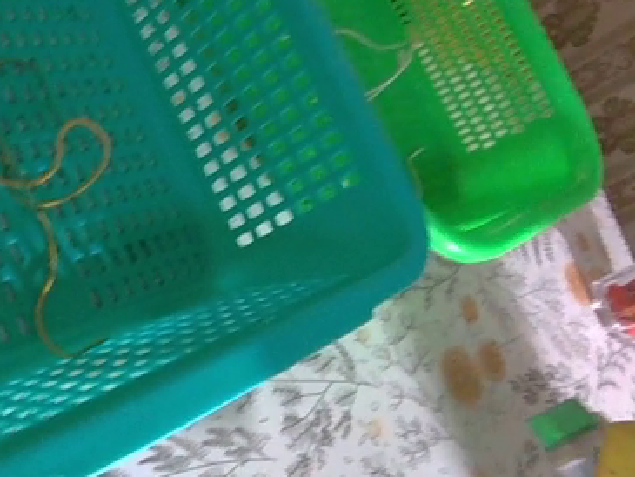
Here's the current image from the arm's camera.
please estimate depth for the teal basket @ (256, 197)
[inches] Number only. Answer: 13.5
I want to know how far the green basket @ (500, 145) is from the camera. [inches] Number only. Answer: 21.2
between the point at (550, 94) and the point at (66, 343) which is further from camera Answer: point at (550, 94)
